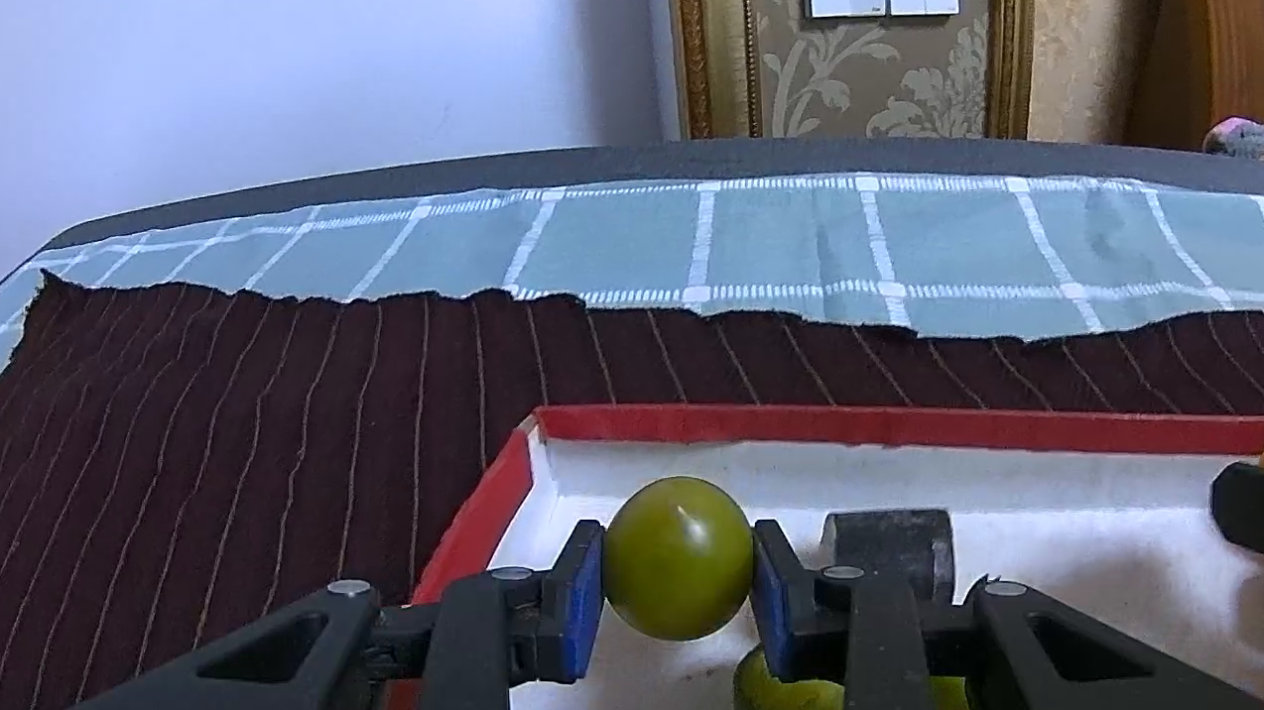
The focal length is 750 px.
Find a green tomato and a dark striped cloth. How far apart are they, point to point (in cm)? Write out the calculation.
Green tomato: pixel (675, 557), depth ≈ 13.3 cm
Dark striped cloth: pixel (179, 459), depth ≈ 25.8 cm
Offset in the image plane ≈ 20.7 cm
Depth offset = 25.8 − 13.3 = 12.5 cm
Total distance = √(offset in the image plane² + depth offset²) = √(20.7² + 12.5²) = 24.2 cm
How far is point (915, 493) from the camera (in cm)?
20.7
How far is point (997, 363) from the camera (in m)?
0.270
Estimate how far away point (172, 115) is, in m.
0.656
